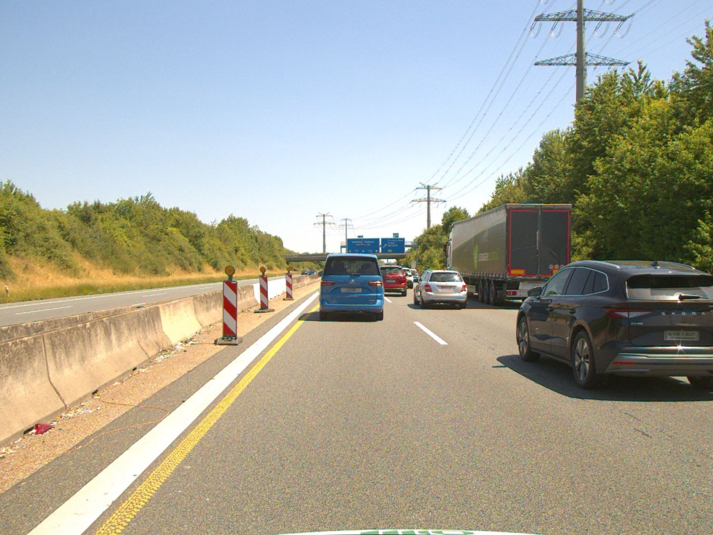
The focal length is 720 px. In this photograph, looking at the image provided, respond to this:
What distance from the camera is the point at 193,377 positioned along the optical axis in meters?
9.91

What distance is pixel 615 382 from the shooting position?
355 inches

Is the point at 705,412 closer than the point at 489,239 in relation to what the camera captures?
Yes

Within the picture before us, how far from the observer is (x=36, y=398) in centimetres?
705

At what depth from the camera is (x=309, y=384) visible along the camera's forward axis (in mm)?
9361

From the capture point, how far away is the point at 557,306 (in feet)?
34.7

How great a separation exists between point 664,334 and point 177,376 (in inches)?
249

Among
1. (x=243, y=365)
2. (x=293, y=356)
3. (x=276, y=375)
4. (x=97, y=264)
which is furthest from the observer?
(x=97, y=264)

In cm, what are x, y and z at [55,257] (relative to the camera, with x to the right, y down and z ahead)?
(-2719, -82, 6598)

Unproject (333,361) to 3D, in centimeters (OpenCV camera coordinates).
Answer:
(-37, 145, 1167)

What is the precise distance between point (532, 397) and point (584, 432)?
1795mm

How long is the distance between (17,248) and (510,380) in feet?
195

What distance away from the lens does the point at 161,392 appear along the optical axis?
884 cm

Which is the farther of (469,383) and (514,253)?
(514,253)

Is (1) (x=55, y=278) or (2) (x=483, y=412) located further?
(1) (x=55, y=278)

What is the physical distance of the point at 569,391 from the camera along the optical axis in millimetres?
8889

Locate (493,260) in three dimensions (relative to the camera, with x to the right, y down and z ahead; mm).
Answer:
(5755, -269, 30024)

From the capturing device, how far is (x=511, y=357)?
1229cm

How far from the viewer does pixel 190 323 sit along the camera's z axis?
1635 cm

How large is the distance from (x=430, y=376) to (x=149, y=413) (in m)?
4.20

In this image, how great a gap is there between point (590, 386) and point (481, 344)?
538cm

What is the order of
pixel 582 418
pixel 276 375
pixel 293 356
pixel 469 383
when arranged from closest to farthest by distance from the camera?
pixel 582 418, pixel 469 383, pixel 276 375, pixel 293 356

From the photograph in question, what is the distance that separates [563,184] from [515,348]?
5529 centimetres
